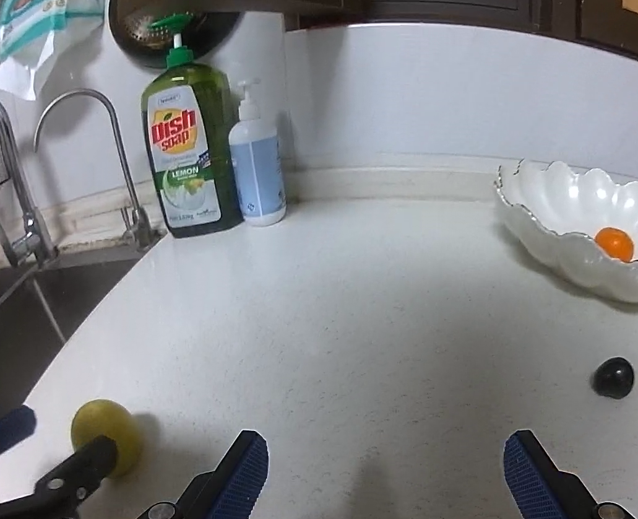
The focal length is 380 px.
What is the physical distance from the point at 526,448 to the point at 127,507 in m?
0.215

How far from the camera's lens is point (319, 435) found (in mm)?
204

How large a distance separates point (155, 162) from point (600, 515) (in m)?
0.513

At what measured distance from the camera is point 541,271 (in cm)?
32.7

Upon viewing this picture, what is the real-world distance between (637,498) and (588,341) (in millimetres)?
137

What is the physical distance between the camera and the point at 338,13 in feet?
1.405

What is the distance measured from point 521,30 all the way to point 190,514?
64.2cm

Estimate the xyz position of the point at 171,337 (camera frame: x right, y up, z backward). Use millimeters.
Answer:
(-130, -62, -309)

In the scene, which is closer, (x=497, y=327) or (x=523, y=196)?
(x=497, y=327)

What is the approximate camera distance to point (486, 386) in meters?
0.216

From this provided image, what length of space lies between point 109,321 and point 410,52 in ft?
1.526

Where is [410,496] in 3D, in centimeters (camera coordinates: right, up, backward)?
(4.3, -11.7, -16.0)

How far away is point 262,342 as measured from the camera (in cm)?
28.6

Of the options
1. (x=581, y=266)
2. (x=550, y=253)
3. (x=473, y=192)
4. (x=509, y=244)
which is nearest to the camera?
(x=581, y=266)

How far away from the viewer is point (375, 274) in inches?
13.86

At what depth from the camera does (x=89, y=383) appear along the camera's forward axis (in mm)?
271

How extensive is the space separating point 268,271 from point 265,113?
255 mm

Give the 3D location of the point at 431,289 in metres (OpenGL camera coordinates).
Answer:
(0.096, -0.025, -0.318)

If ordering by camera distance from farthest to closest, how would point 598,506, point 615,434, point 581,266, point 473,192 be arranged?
point 473,192 > point 581,266 > point 615,434 > point 598,506

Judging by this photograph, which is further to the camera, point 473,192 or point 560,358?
point 473,192

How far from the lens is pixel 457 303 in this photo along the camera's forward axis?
29.8 centimetres

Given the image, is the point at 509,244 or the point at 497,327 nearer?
the point at 497,327

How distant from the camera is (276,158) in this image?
1.503ft
